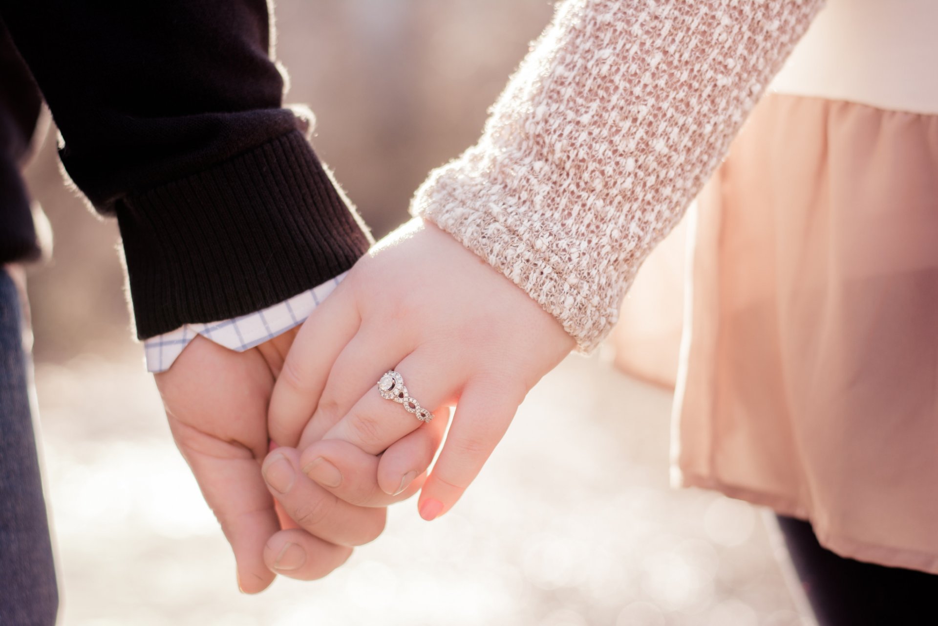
> How much length does the ribbed sweater cuff located at (236,236) have, in cm? No need to be exact.
8 centimetres.
> how long is the thing, the silver ring band located at (401,395)
Give it in cm. No need to be exact.
2 centimetres.
> How far apart, point to point, are the silver ring band located at (401,395) and the ribbed sweater cuff located at (236,236), in cm? No need to be exact.
9 centimetres.
> For this image, determine the depth of the silver ring band located at (401,395). Give it in cm. No need to be exact.
33 centimetres.
> Where along the depth axis is the white and blue checked cuff located at (237,326), counting from the camera, in cm? No need to be exact.
36 centimetres.
